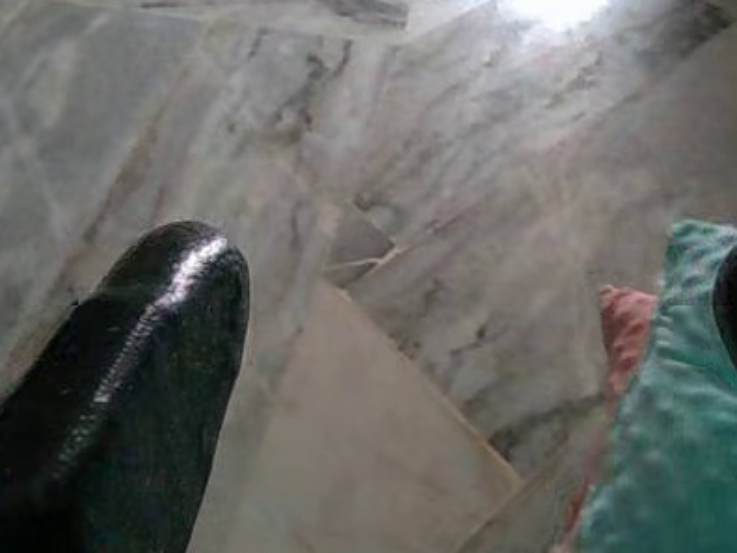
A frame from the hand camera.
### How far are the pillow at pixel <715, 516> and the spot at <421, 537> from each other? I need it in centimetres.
49.0 cm.

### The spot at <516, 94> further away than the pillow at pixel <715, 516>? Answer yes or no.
Yes.

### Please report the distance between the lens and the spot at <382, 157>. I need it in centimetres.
108.8 cm.

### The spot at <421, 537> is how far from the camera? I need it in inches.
31.6 in.

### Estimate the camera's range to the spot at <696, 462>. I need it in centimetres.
36.3 cm.

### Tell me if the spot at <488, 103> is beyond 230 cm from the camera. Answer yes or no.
No.

